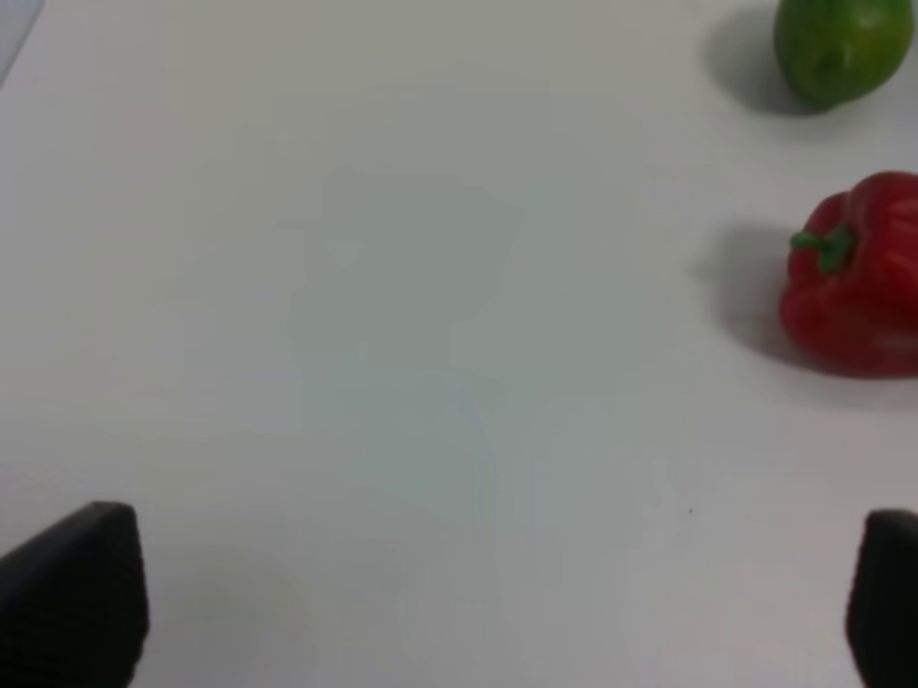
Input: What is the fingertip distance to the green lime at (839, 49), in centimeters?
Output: Around 38.4 cm, I'd say.
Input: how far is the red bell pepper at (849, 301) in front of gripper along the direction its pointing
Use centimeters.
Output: 24.7 cm ahead.
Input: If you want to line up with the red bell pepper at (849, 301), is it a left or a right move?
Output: It's right for the red bell pepper at (849, 301).
